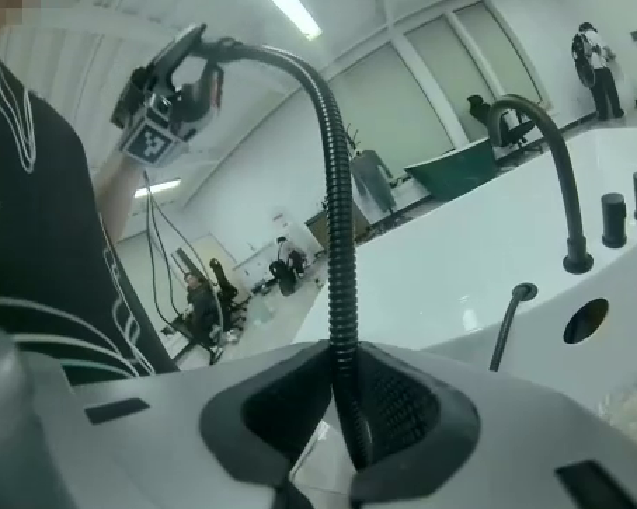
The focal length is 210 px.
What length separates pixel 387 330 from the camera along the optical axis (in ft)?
1.40

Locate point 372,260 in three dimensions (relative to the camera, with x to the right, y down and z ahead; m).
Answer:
(0.214, 0.024, 0.821)

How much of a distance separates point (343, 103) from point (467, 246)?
10.952 feet

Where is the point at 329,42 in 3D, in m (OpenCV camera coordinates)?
(0.045, -2.929, 2.140)

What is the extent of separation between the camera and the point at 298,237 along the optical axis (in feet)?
12.97

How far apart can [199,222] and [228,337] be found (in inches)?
122.27

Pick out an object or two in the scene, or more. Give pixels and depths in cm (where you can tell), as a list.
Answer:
- hose (336, 227)
- holder (521, 293): 24.4 cm

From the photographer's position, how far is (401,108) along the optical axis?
8.622ft

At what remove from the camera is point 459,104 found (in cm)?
230.4

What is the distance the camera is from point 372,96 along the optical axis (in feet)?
8.76

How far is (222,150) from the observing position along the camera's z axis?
3536mm

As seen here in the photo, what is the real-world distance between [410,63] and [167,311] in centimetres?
600.3

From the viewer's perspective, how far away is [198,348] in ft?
11.28

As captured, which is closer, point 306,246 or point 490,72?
point 490,72

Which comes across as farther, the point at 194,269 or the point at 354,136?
the point at 194,269

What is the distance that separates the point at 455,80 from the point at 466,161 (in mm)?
1464

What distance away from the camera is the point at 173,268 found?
4.10m
